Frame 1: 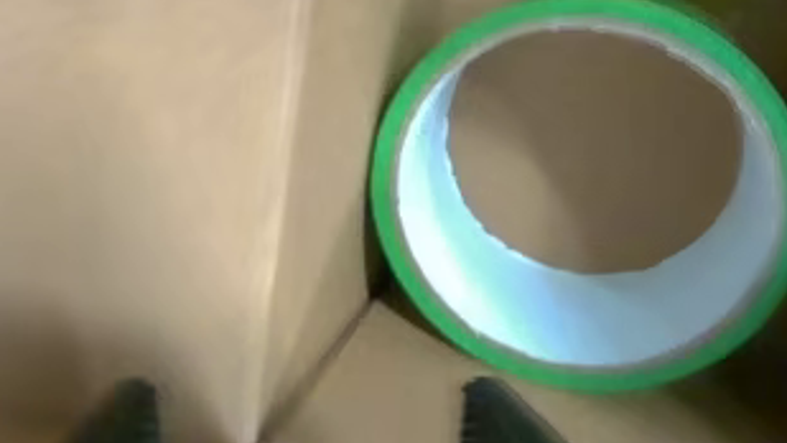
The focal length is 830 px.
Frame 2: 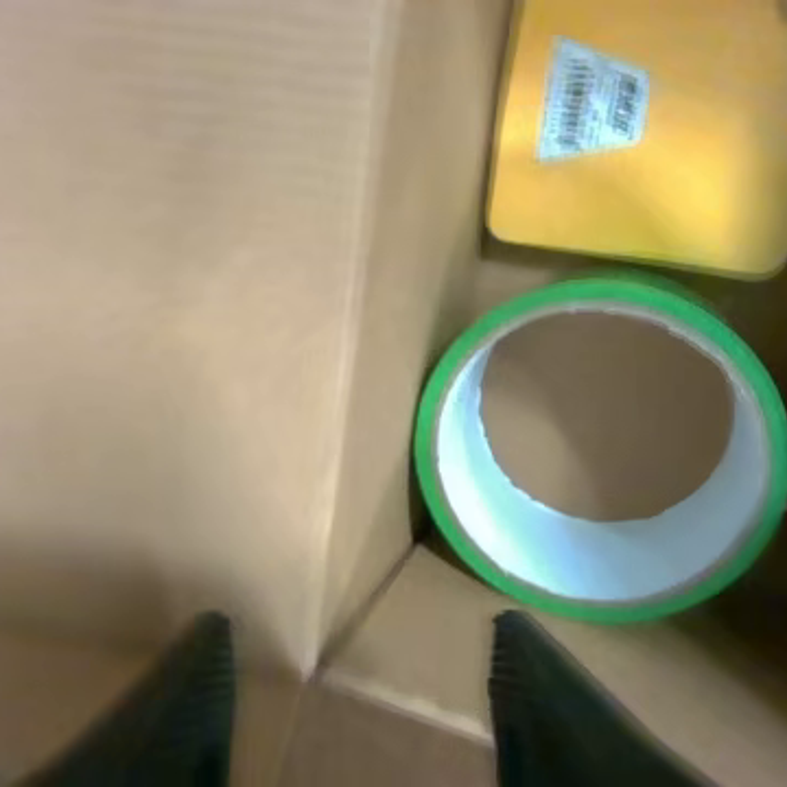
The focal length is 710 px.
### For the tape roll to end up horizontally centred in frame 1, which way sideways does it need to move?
left

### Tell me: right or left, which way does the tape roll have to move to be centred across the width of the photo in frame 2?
left

